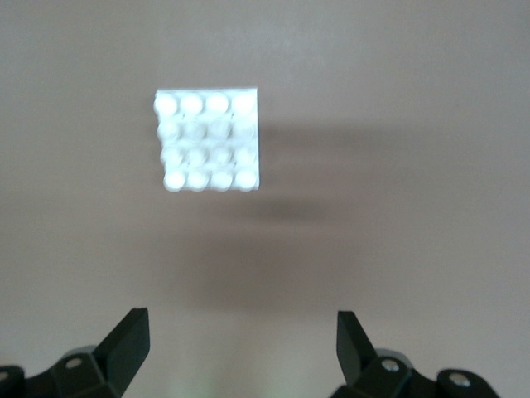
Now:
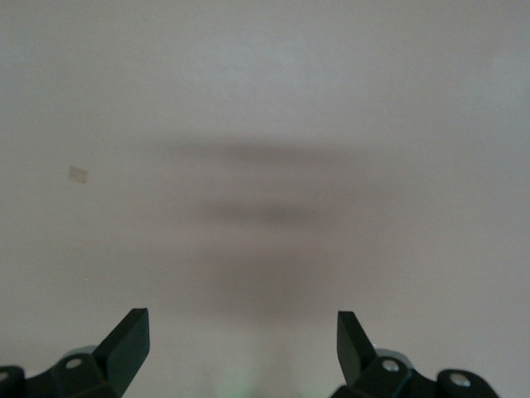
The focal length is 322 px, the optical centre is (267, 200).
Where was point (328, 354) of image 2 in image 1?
[282, 363]
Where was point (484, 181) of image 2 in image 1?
[461, 154]
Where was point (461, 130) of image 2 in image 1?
[426, 88]
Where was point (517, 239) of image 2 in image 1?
[508, 227]
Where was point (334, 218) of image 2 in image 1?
[272, 206]
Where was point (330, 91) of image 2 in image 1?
[248, 46]
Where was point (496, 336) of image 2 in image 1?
[485, 344]
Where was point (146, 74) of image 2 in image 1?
[23, 38]
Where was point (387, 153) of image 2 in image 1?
[330, 123]
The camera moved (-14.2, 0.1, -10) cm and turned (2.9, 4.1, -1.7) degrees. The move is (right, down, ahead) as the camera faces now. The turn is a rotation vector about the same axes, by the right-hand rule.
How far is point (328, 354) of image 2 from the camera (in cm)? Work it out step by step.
In image 1: (282, 363)
Lens distortion: small
With the camera's turn undone = (282, 363) rotated by (-2.9, -4.1, 1.7) degrees = (254, 384)
Parallax in x = 254 − 328 = -74 px
Pixels from centre = 254 − 267 = -13 px
Depth = (focal length × move right − pixels from centre × move ahead) / parallax = (322 × (-14.2) − (-13) × (-10)) / (-74) = (-4572.4 − 130) / (-74) = -4702.4 / (-74) = 63.5 cm
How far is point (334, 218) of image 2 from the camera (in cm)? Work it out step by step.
In image 1: (272, 206)
Lens distortion: small
With the camera's turn undone = (272, 206) rotated by (-2.9, -4.1, 1.7) degrees = (248, 222)
Parallax in x = 248 − 334 = -86 px
Pixels from centre = 248 − 267 = -19 px
Depth = (focal length × move right − pixels from centre × move ahead) / parallax = (322 × (-14.2) − (-19) × (-10)) / (-86) = (-4572.4 − 190) / (-86) = -4762.4 / (-86) = 55.4 cm
